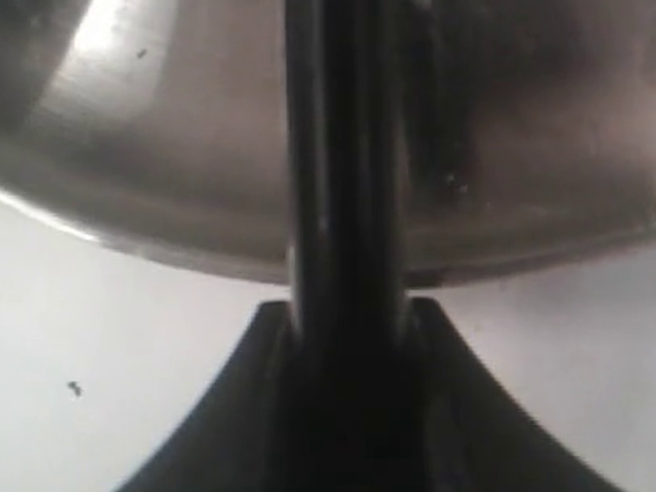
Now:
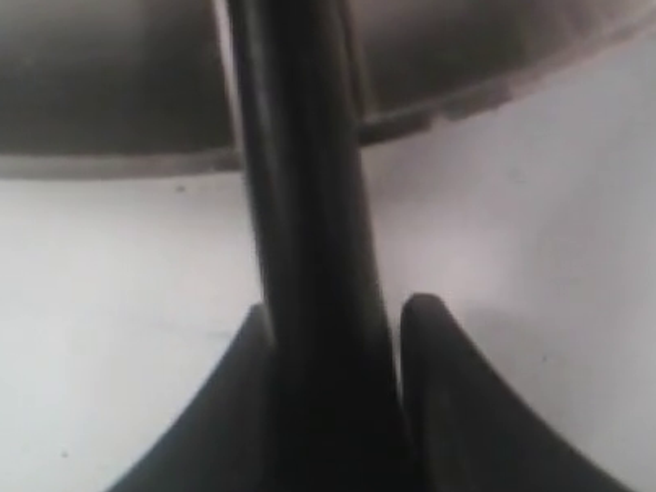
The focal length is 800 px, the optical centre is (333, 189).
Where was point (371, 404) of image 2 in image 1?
moved
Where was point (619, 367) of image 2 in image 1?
out of view
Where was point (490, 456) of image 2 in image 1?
on the gripper
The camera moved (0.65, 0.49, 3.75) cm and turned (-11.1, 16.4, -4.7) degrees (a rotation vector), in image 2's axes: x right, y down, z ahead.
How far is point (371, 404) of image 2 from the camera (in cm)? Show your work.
Match in image 1: it moved, so can't triangulate
Depth ≈ 9.5 cm
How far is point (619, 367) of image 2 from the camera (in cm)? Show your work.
Match in image 1: out of view, so can't triangulate
Depth ≈ 14.4 cm
